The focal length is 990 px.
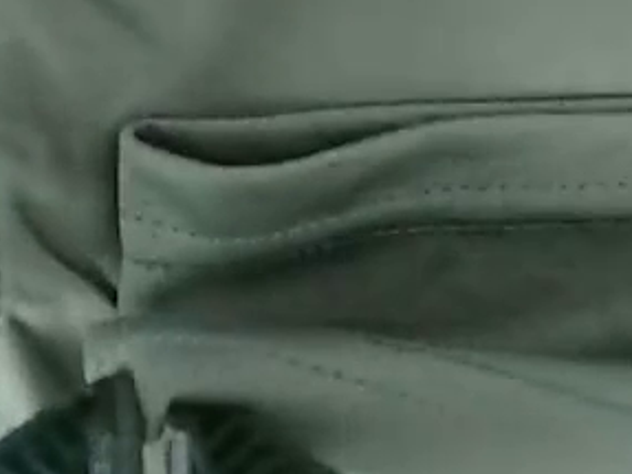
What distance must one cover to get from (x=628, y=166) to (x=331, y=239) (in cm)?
4.1

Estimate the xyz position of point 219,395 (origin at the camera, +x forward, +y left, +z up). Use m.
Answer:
(0.132, 0.013, -0.021)

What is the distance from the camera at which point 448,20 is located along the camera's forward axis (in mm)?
126

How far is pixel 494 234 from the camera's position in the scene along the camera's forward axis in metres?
0.14

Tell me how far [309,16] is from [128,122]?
2.6 centimetres

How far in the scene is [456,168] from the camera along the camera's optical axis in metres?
0.14

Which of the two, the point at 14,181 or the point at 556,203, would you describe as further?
the point at 556,203

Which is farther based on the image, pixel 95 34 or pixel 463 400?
pixel 463 400

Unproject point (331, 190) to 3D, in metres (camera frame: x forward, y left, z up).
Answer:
(0.132, -0.002, 0.006)

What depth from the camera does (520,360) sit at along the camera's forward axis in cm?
13.9

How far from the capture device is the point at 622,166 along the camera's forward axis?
0.14m

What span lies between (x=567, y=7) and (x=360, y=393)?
0.06 meters

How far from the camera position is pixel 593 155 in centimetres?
13.7

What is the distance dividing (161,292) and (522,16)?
0.06 m

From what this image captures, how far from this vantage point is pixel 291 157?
13.0cm

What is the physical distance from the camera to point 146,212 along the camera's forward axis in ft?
0.42

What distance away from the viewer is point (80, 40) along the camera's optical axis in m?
0.12

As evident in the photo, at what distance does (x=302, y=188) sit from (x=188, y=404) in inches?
1.28

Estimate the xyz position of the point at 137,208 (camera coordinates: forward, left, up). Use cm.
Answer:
(12.6, 2.3, 0.4)

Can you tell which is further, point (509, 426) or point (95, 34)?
point (509, 426)
